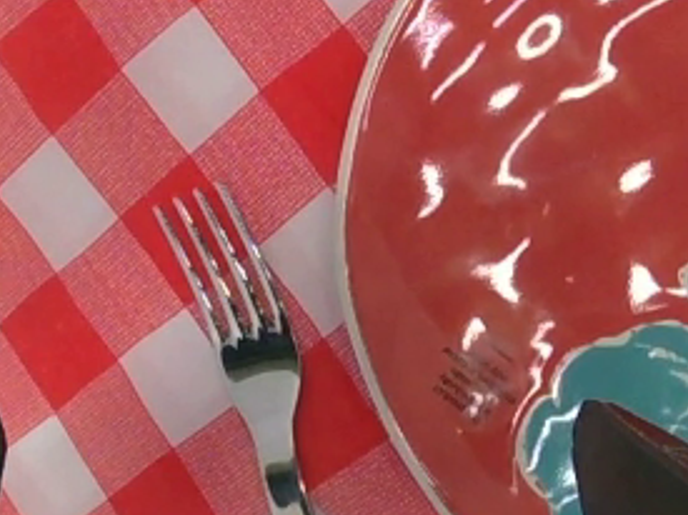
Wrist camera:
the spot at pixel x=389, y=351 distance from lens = 10 inches
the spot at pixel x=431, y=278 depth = 10 inches
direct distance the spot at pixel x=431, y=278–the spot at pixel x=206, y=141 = 3 inches
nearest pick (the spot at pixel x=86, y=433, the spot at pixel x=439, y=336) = the spot at pixel x=439, y=336
